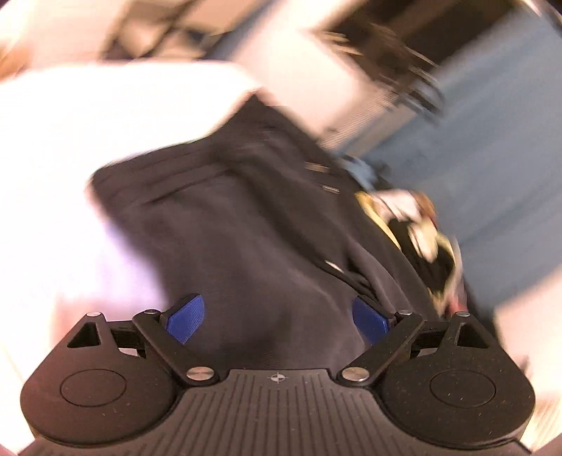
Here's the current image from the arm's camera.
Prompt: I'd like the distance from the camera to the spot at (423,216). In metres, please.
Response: 1.28 m

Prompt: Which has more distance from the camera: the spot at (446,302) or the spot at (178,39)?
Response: the spot at (446,302)

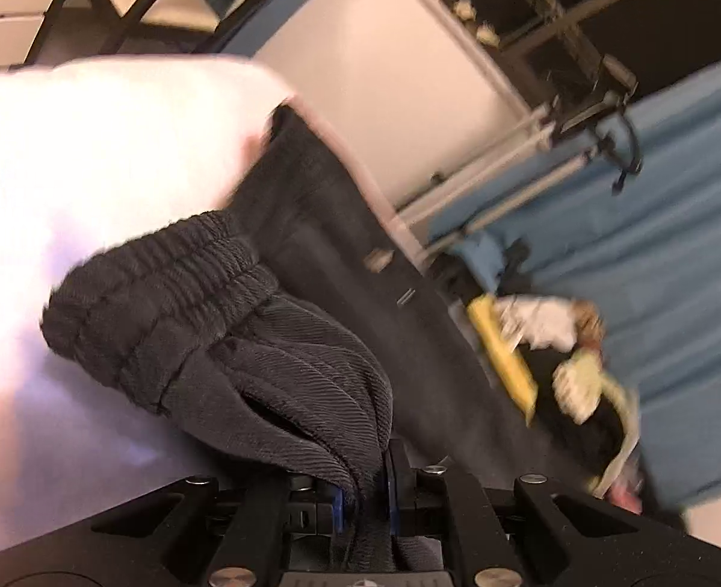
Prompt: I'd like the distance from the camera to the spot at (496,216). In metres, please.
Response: 1.17 m

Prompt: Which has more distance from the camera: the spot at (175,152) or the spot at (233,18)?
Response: the spot at (233,18)

